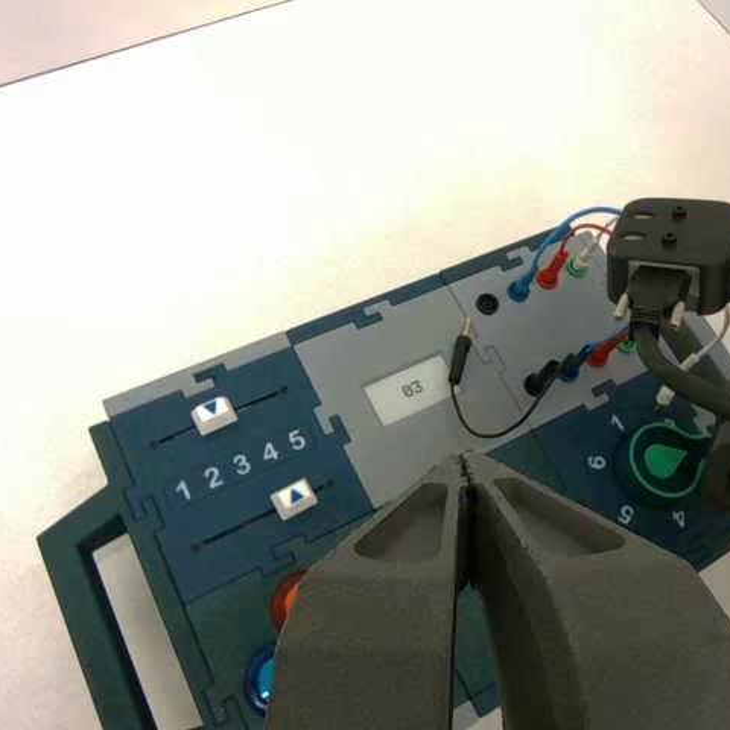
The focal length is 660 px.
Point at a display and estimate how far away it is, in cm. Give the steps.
Location: (408, 390)
Endpoints: (372, 407), (446, 375)
Span in pixels = sqrt((446 - 372)**2 + (407 - 375)**2) = 81 px
Actual span ~ 4.6 cm
Distance from the camera = focal length * actual span / span in pixels = 660 * 4.6 / 81 = 37.5 cm
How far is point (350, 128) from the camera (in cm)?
53.0
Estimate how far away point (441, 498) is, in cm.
11.1
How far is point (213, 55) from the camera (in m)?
0.530
